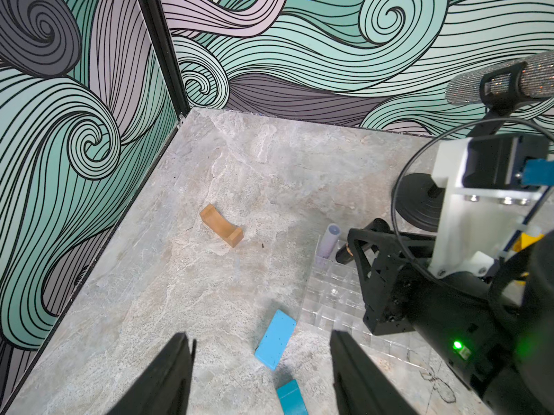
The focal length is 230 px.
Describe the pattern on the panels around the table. They have swirling, wave-like curls in green, grey and pale purple, filled with black lines.
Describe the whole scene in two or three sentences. A pale, mottled tabletop holds a small tan curved piece, two blue blocks and a clear plastic tray or rack with a purple-grey cylinder at it. A black and white robot arm with a gripper reaches in from the right, and two dark fingers show at the bottom edge. Panels with a swirling design stand behind and to the left of the table.
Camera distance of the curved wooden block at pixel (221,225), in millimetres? Around 377 millimetres
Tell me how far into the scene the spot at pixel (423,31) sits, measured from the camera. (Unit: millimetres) Around 424 millimetres
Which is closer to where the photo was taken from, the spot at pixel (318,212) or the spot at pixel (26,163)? The spot at pixel (26,163)
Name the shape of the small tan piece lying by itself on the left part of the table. A shallow curved arch
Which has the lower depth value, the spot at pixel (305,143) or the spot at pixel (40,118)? The spot at pixel (40,118)
